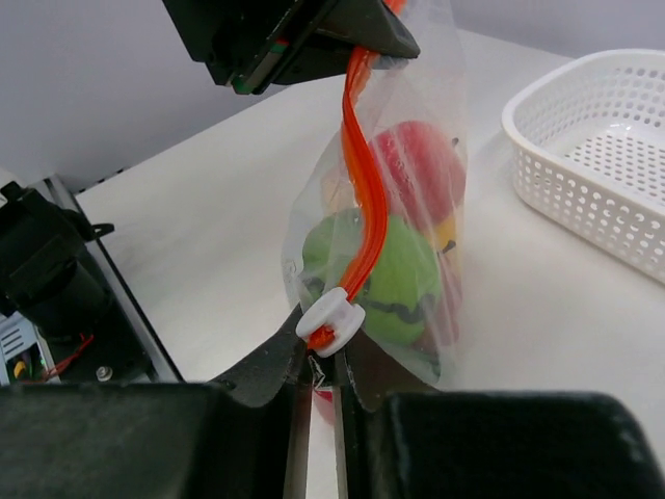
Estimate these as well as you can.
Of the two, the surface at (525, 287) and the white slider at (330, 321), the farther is the surface at (525, 287).
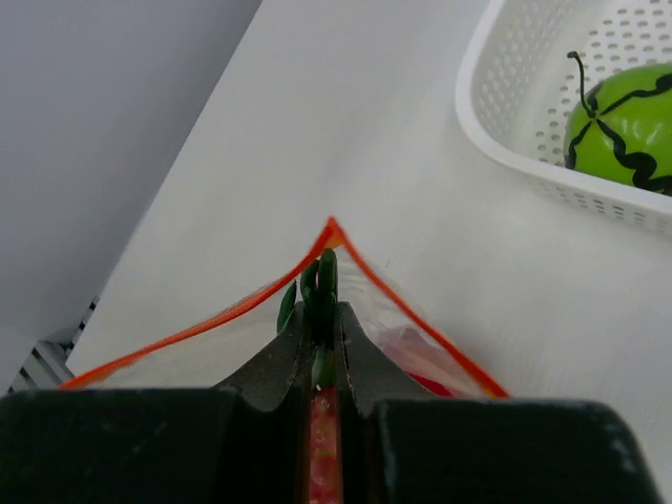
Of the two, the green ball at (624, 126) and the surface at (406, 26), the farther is the surface at (406, 26).
